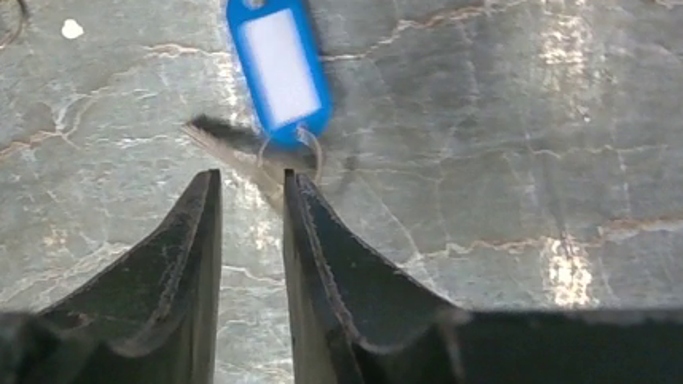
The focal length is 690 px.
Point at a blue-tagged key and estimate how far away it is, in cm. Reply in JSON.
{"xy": [266, 10], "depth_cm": 19.0}
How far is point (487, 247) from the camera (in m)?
0.199
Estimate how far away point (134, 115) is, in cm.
22.2
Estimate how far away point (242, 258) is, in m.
0.224
